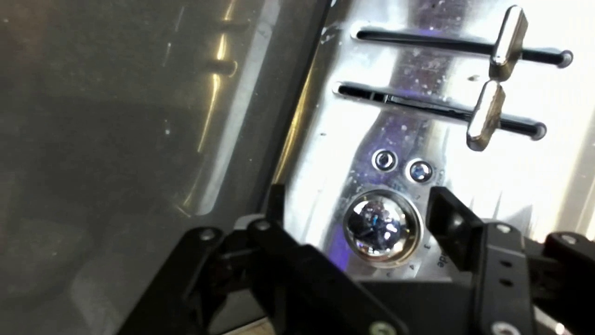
depth reading for the shiny circular knob near (383, 226):
17.6 cm
width of the shiny circular knob near (383, 226):
3.8 cm
